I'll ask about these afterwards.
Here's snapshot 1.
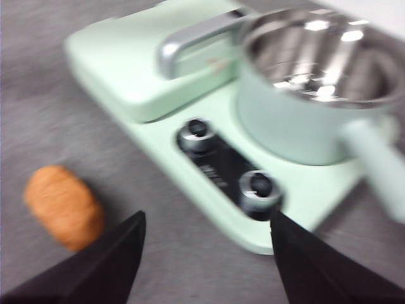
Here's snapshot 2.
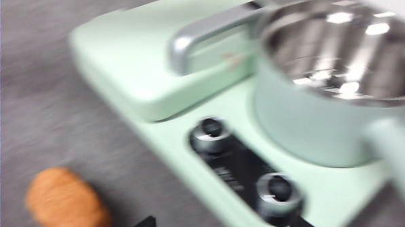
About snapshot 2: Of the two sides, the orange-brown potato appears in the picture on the left.
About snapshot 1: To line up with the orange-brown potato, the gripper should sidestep left.
